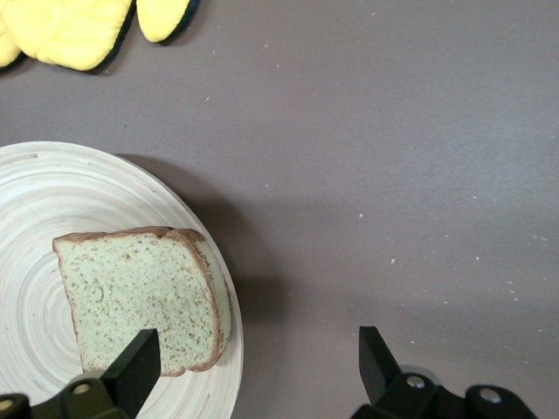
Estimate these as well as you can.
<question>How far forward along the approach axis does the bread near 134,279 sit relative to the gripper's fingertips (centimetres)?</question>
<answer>About 8.1 cm.</answer>
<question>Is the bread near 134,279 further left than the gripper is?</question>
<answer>Yep.</answer>
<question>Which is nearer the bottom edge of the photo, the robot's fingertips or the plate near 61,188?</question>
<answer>The robot's fingertips.</answer>
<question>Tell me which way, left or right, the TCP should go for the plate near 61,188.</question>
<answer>Left.</answer>
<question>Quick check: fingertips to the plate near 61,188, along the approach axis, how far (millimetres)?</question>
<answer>About 114 mm.</answer>
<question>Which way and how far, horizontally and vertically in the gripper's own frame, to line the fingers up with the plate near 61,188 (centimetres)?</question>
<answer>Left: 16.4 cm, then up: 6.5 cm.</answer>
